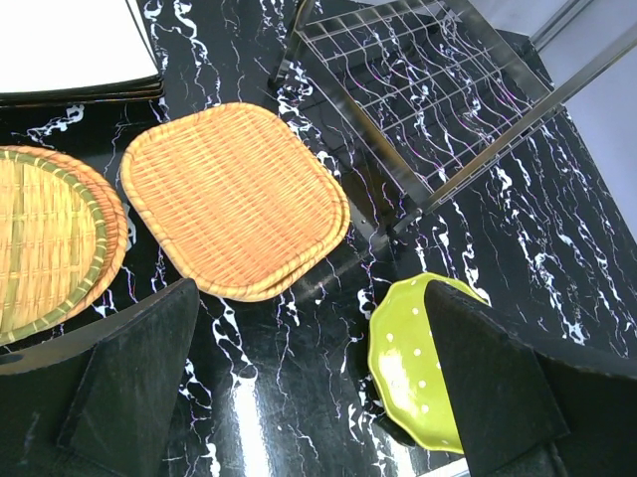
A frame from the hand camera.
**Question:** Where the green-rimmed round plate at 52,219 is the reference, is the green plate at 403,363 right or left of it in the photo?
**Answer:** Right.

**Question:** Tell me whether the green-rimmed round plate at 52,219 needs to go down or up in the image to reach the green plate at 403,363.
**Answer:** Down.

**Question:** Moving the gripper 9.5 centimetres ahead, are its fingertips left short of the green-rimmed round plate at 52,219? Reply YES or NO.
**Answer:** YES.

